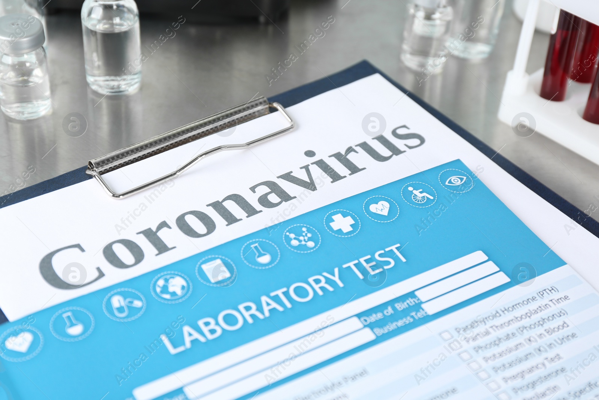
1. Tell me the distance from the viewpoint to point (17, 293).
Its depth is about 37.8 centimetres.
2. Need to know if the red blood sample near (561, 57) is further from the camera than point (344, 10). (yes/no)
No.
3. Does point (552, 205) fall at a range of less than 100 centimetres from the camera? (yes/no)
Yes.
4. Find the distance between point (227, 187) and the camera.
Close to 42.4 centimetres.
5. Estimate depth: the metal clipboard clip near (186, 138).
I'd estimate 44.2 centimetres.
